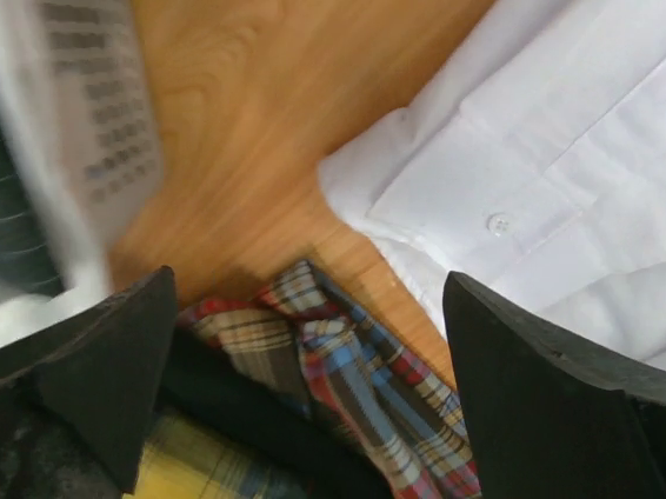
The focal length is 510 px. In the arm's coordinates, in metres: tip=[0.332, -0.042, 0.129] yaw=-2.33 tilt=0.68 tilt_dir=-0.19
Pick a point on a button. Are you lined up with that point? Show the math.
Button: at (500, 223)
Spot straight below the gripper: (384, 207)
Gap right in the picture ≈ 0.047 m
Gap up in the picture ≈ -0.006 m
Picture right, in the arm's axes = (cos(yaw), sin(yaw)) = (cos(-2.33), sin(-2.33)) = (-0.688, -0.725)
Picture up, in the arm's axes = (-sin(yaw), cos(yaw)) = (0.725, -0.688)
Move = gap right · picture right + gap up · picture up = 0.047 · (-0.688, -0.725) + (-0.006) · (0.725, -0.688) = (-0.037, -0.030) m
Target = tip + move = (0.332, -0.042) + (-0.037, -0.030) = (0.295, -0.072) m
Distance to move = √((-0.037)² + (-0.030)²) = 0.048 m
Lined up (within 0.02 m)? 0.048 ≥ 0.02, so no
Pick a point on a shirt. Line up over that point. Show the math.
Shirt: at (580, 174)
Spot straight below the gripper: (384, 207)
Gap right in the picture ≈ 0.075 m
Gap up in the picture ≈ 0.017 m
Picture right, in the arm's axes = (cos(yaw), sin(yaw)) = (cos(-2.33), sin(-2.33)) = (-0.688, -0.725)
Picture up, in the arm's axes = (-sin(yaw), cos(yaw)) = (0.725, -0.688)
Move = gap right · picture right + gap up · picture up = 0.075 · (-0.688, -0.725) + 0.017 · (0.725, -0.688) = (-0.039, -0.066) m
Target = tip + move = (0.332, -0.042) + (-0.039, -0.066) = (0.293, -0.108) m
Distance to move = √((-0.039)² + (-0.066)²) = 0.077 m
Lined up already (within 0.02 m)? 0.077 ≥ 0.02, so no
